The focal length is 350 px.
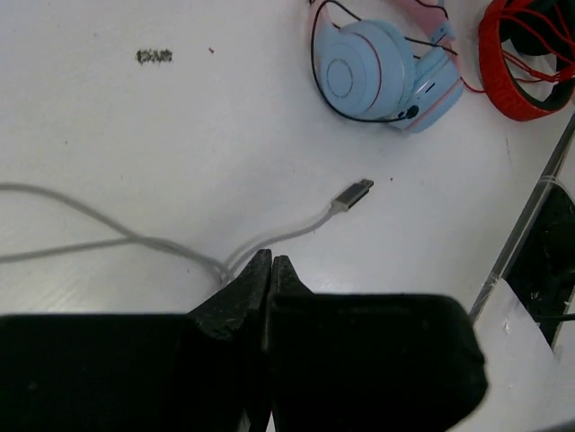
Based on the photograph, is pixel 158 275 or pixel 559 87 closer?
pixel 158 275

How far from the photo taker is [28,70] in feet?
0.78

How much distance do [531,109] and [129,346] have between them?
565 millimetres

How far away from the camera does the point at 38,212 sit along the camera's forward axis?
8.79 inches

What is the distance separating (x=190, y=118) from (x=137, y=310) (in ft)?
0.50

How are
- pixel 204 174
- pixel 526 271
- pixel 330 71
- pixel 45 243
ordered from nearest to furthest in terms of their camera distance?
pixel 45 243 < pixel 204 174 < pixel 330 71 < pixel 526 271

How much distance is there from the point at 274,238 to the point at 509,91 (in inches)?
15.01

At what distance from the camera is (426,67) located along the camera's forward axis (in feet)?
1.02

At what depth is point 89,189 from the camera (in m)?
0.24

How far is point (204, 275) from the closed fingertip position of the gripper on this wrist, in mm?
128

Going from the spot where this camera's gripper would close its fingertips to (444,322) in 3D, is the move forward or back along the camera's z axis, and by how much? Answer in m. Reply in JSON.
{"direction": "back", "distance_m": 0.114}

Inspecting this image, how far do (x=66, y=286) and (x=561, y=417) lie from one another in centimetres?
53.5

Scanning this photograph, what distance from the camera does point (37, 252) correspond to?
0.719 feet

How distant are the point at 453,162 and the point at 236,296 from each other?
0.40 metres

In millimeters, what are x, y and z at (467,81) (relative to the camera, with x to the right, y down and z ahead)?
(238, -182, 462)

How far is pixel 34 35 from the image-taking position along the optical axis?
243 millimetres

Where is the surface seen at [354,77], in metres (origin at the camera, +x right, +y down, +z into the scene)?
(0.057, -0.119, 0.297)

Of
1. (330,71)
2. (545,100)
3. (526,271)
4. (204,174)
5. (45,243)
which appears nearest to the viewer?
(45,243)

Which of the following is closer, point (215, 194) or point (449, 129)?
point (215, 194)

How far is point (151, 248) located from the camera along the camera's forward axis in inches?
9.83

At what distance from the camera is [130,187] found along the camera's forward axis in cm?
25.1

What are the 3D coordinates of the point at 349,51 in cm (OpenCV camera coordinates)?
(5.1, -14.0, 29.3)

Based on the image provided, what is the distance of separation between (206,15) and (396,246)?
27.6cm

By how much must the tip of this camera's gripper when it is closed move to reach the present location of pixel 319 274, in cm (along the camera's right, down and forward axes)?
(3.4, 3.1, 15.7)

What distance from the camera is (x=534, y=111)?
463 millimetres

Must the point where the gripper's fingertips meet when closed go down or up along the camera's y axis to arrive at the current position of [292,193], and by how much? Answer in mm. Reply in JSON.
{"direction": "up", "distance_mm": 39}

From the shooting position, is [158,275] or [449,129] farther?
[449,129]
